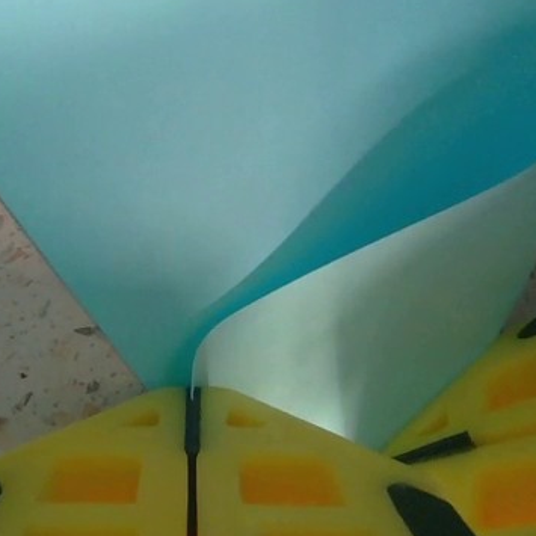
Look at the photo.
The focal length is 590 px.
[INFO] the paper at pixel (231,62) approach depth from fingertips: 2.2 centimeters
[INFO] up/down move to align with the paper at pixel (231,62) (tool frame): up: 5.1 centimeters
